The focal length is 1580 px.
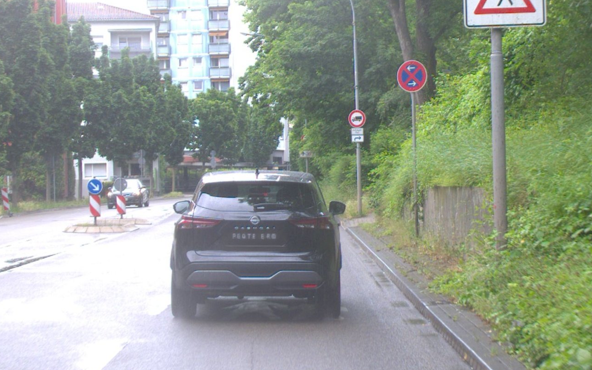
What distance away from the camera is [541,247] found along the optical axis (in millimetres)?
13627

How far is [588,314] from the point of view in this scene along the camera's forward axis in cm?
1000

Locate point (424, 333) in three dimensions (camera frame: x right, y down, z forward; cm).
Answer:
(129, 146, 1572)

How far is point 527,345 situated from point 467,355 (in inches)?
49.8

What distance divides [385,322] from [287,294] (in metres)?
1.26

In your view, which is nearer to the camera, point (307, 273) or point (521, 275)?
point (521, 275)

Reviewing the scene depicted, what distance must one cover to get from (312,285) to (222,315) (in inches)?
37.3

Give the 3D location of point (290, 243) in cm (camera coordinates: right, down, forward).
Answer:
(-6, 58, 1586)

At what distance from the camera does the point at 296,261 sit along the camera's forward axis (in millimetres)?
15853

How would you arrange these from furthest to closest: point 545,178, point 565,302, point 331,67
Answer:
point 331,67 > point 545,178 > point 565,302

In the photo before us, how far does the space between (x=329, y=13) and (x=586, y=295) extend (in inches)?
2083

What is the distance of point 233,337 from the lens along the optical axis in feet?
51.4

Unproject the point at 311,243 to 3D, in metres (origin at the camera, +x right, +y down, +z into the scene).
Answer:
(0.16, 0.58, 15.86)

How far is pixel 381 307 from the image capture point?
18.5m

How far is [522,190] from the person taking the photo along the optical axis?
16.8m

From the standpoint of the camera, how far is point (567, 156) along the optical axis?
16292 mm

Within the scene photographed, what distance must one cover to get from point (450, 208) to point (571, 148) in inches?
323

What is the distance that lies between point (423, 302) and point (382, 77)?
4311cm

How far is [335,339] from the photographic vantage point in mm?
14989

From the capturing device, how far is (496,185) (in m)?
18.4

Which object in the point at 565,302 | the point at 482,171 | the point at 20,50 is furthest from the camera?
the point at 20,50

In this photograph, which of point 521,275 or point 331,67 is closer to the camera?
point 521,275
